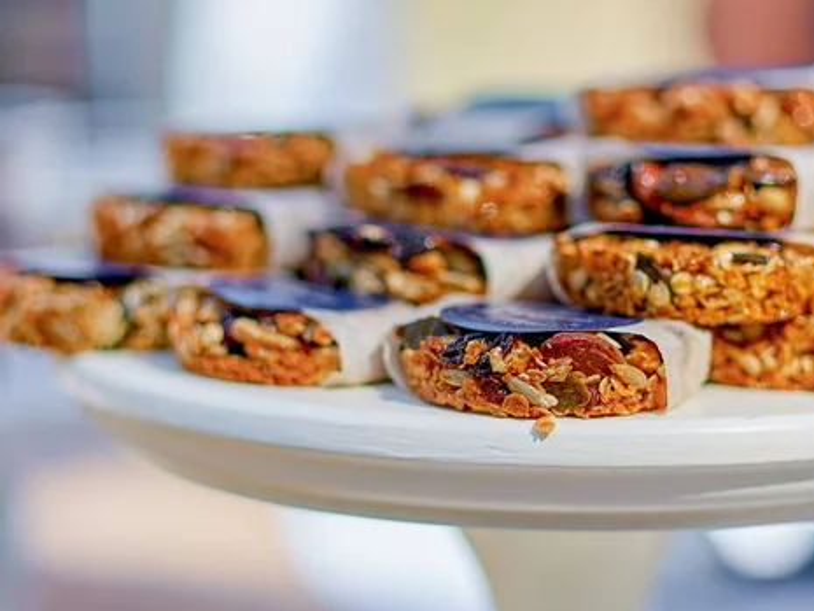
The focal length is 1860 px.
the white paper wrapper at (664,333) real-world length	8 centimetres
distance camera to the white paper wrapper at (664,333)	43 centimetres
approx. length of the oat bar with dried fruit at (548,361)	7 centimetres
